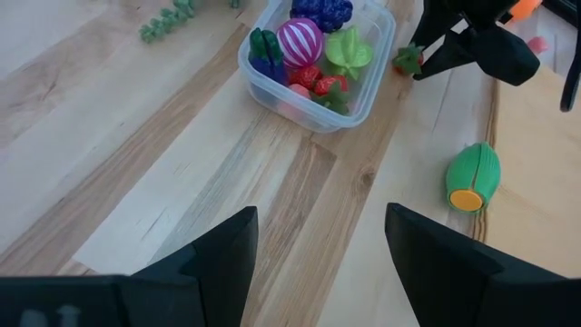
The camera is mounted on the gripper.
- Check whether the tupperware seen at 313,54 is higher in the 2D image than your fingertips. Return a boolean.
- true
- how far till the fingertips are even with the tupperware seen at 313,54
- about 20.7 centimeters
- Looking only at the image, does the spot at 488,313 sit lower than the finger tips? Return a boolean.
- true
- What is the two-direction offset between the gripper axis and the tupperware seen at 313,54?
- right: 0.9 centimeters / up: 6.0 centimeters
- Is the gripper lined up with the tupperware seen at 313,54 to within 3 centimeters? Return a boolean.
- false
